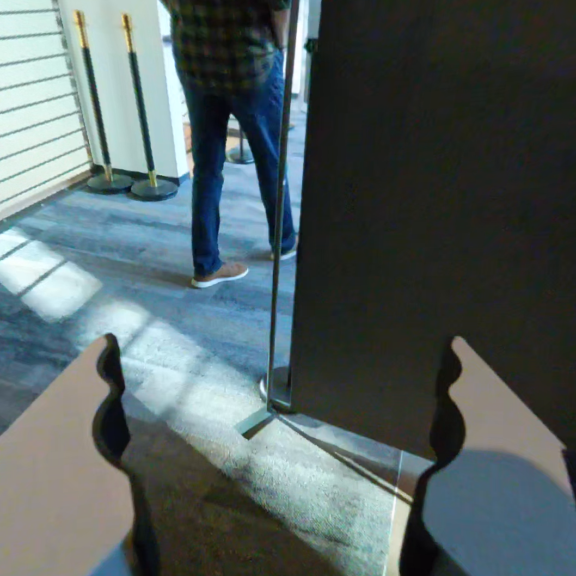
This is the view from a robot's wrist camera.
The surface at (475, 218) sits 100.2 centimetres from the camera.
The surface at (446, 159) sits 99.0 centimetres from the camera.
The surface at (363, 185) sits 110.0 centimetres from the camera.
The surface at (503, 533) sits 6.5 centimetres from the camera.
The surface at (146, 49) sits 310.2 centimetres from the camera.
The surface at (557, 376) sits 103.9 centimetres from the camera.
